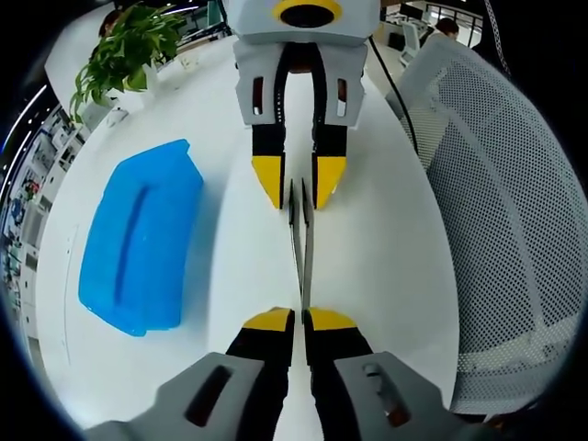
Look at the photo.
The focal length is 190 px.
Find the distance between pixel (x=234, y=104) and the camera. Roughly is fine. The camera is 26 cm from pixel (x=234, y=104).
closer one? pixel (x=171, y=107) / pixel (x=322, y=227) pixel (x=322, y=227)
How do pixel (x=408, y=267) and pixel (x=334, y=56) compare, which is closer to the camera? Pixel (x=334, y=56) is nearer the lens.
What depth does the camera see pixel (x=290, y=218) at? Roughly is fine. The camera is 16 cm from pixel (x=290, y=218).
Is the gap between the camera and pixel (x=394, y=234) smaller than 7 cm? Answer yes or no. No.
Pixel (x=408, y=267) to pixel (x=171, y=107), how far? Roughly is fine. I get 49 cm.
